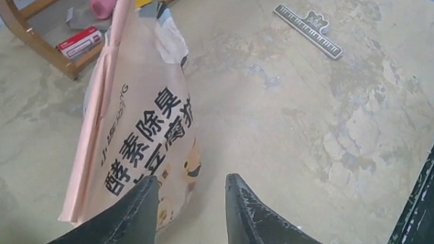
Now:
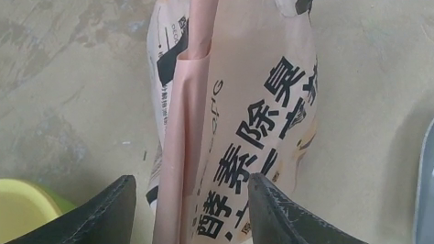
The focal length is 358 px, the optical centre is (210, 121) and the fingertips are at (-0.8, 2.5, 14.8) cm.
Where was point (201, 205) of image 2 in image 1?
[109, 163]
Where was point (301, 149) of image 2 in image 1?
[189, 176]
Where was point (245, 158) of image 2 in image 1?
[141, 145]
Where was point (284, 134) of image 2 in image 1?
[167, 135]
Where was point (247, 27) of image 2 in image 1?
[143, 60]
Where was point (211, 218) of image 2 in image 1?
[116, 181]
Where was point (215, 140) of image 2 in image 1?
[122, 120]
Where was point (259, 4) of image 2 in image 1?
[150, 51]
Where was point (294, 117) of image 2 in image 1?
[174, 128]
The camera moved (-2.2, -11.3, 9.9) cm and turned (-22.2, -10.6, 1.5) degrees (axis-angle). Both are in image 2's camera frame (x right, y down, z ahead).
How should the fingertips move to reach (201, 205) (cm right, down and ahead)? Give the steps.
In image 1: (109, 163)
Lens distortion: small
Without the rotation = (109, 163) rotated by (22.2, 10.6, -1.5) degrees = (176, 24)
Disparity in y = 24 - 205 = -181 px
Pixels from centre = 24 - 121 = -97 px
Depth = (focal length · move down - pixels from centre · move ahead) / disparity = (358 · (-11.3) - (-97) · 9.9) / (-181) = (-4045.4 - (-960.3)) / (-181) = -3085.1 / (-181) = 17.0 cm
Right of the camera = (x - centre x) · depth / focal length = (201 - 210) · 17.0 / 358 = -0.4 cm
Down from the camera = (y - centre y) · depth / focal length = (205 - 121) · 17.0 / 358 = 4.0 cm
From the fingertips = (right, down, depth) - fingertips = (-0.4, 4.0, 17.0) - (-0.8, 2.5, 14.8) = (0.4, 1.5, 2.2) cm
Would closing now pinch that exact spot? no
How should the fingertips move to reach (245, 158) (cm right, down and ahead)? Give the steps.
In image 1: (141, 145)
Lens distortion: small
Without the rotation = (141, 145) rotated by (22.2, 10.6, -1.5) degrees = (206, 4)
Disparity in y = 4 - 158 = -154 px
Pixels from centre = 4 - 121 = -117 px
Depth = (focal length · move down - pixels from centre · move ahead) / disparity = (358 · (-11.3) - (-117) · 9.9) / (-154) = (-4045.4 - (-1158.3)) / (-154) = -2887.1 / (-154) = 18.7 cm
Right of the camera = (x - centre x) · depth / focal length = (245 - 210) · 18.7 / 358 = 1.8 cm
Down from the camera = (y - centre y) · depth / focal length = (158 - 121) · 18.7 / 358 = 1.9 cm
From the fingertips = (right, down, depth) - fingertips = (1.8, 1.9, 18.7) - (-0.8, 2.5, 14.8) = (2.6, -0.6, 3.9) cm
Would closing now pinch that exact spot? no
